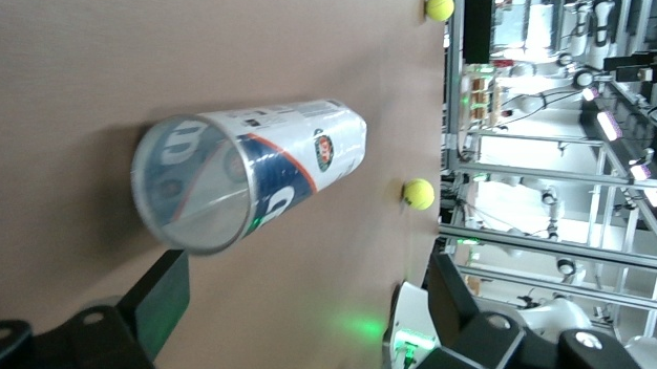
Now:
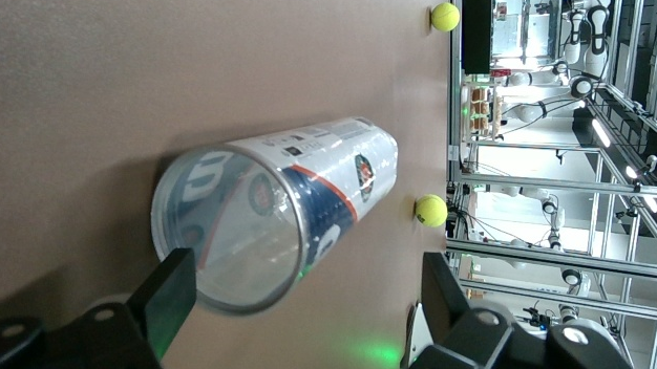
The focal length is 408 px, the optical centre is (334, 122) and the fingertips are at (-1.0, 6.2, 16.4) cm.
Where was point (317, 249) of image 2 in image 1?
[267, 206]
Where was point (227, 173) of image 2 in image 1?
[205, 142]
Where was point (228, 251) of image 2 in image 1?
[202, 207]
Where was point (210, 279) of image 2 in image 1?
[184, 227]
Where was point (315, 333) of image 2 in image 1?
[290, 295]
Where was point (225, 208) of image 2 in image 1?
[202, 171]
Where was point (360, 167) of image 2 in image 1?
[319, 141]
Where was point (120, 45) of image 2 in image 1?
[107, 30]
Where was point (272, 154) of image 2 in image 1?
[232, 124]
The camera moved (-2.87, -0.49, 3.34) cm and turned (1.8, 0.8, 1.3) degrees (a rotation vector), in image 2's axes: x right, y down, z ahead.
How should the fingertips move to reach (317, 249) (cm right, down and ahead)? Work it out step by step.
Match in image 1: (267, 206)
Lens distortion: small
Without the rotation = (267, 206) rotated by (-1.8, -0.8, -1.3) degrees = (263, 221)
Disparity in x = 263 - 317 = -54 px
Pixels from centre = 263 - 334 = -71 px
Depth = (focal length * move right - pixels from centre * move ahead) / disparity = (408 * (-2.87) - (-71) * 3.34) / (-54) = (-1170.96 - (-237.14)) / (-54) = -933.82 / (-54) = 17.3 cm
Right of the camera = (x - centre x) * depth / focal length = (317 - 334) * 17.3 / 408 = -0.7 cm
Down from the camera = (y - centre y) * depth / focal length = (249 - 122) * 17.3 / 408 = 5.4 cm
From the fingertips = (right, down, depth) - fingertips = (-0.7, 5.4, 17.3) - (-1.0, 6.2, 16.4) = (0.3, -0.8, 0.9) cm
Is that point where the fingertips would close? maybe
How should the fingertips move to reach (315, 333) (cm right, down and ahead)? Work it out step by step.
Match in image 1: (290, 295)
Lens distortion: small
Without the rotation = (290, 295) rotated by (-1.8, -0.8, -1.3) degrees = (288, 312)
Disparity in x = 288 - 315 = -27 px
Pixels from centre = 288 - 334 = -46 px
Depth = (focal length * move right - pixels from centre * move ahead) / disparity = (408 * (-2.87) - (-46) * 3.34) / (-27) = (-1170.96 - (-153.64)) / (-27) = -1017.32 / (-27) = 37.7 cm
Right of the camera ~ -1.8 cm
Down from the camera ~ 19.6 cm
From the fingertips = (right, down, depth) - fingertips = (-1.8, 19.6, 37.7) - (-1.0, 6.2, 16.4) = (-0.8, 13.4, 21.3) cm
Is that point where the fingertips would close? no
